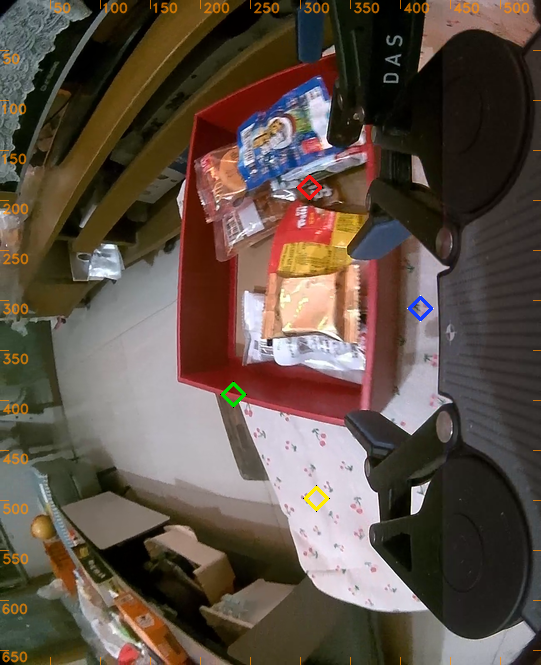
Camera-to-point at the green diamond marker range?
240 millimeters.
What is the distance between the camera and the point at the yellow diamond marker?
279 millimeters.
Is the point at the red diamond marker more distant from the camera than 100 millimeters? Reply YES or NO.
YES.
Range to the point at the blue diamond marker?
221 millimeters.
